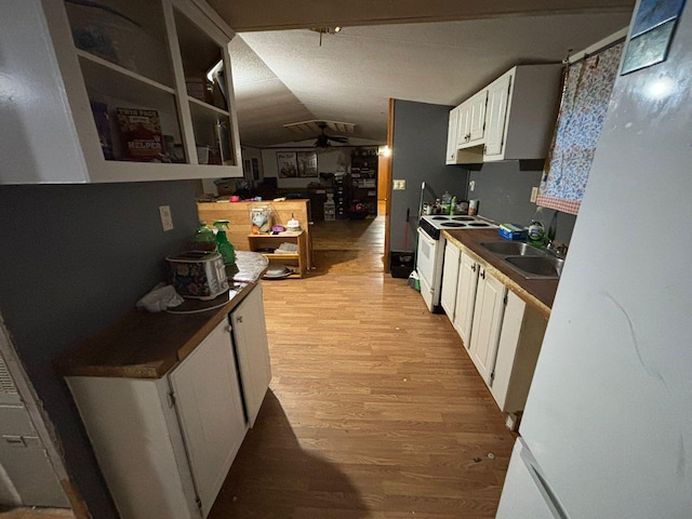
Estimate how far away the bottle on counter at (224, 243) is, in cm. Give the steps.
Edge pixels: (219, 220), (229, 265)
Real size ≈ 26.6 cm
Size in the image = sqrt((229 - 219)^2 + (265 - 220)^2) = 46 px
Focal length ≈ 280 px
Depth = focal length * real size / size in the image = 280 * 26.6 / 46 = 161.9 cm
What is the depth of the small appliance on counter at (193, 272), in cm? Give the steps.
Edge pixels: (171, 276), (227, 276)
Real size ≈ 24.2 cm
Size in the image = 227 - 171 = 56 px
Depth = focal length * real size / size in the image = 280 * 24.2 / 56 = 121.0 cm
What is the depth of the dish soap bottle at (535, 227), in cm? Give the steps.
Edge pixels: (536, 206), (536, 247)
Real size ≈ 28.2 cm
Size in the image = 247 - 206 = 41 px
Depth = focal length * real size / size in the image = 280 * 28.2 / 41 = 192.6 cm
